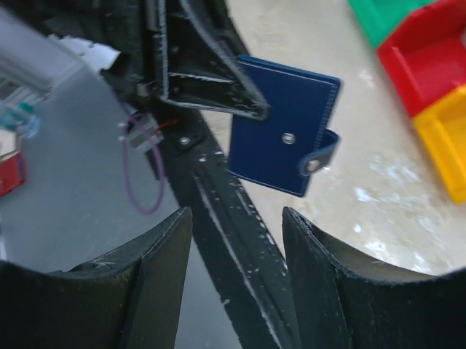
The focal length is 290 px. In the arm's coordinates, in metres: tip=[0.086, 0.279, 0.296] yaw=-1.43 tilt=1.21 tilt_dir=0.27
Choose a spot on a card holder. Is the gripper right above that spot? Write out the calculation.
Card holder: pixel (277, 152)
Where the gripper would land: (302, 249)
Error right in the image: about 0.010 m (as if seen from straight overhead; perspective puts the point's pixel left of the landing spot)
Error up in the image: about 0.063 m
Image right, in the arm's axes = (cos(yaw), sin(yaw)) = (cos(-1.43), sin(-1.43)) = (0.140, -0.990)
Image up, in the arm's axes = (-sin(yaw), cos(yaw)) = (0.990, 0.140)
Move = error right * image right + error up * image up = 0.010 * (0.140, -0.990) + 0.063 * (0.990, 0.140) = (0.064, -0.001) m
Goal = tip + move = (0.086, 0.279) + (0.064, -0.001) = (0.150, 0.278) m
Distance to move = sqrt(0.064^2 + (-0.001)^2) = 0.064 m
Lined up (within 0.02 m)? 0.064 >= 0.02, so no
